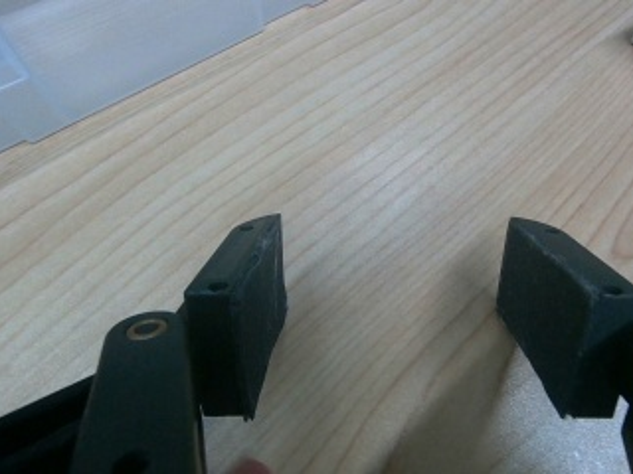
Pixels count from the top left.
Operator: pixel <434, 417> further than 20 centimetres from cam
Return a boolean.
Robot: false
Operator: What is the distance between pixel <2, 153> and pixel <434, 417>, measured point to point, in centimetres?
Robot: 14.6
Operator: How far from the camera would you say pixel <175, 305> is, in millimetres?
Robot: 111
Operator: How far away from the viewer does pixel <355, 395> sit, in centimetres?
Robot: 9.7
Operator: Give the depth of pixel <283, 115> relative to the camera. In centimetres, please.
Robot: 13.9
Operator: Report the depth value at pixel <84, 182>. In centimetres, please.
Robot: 13.1
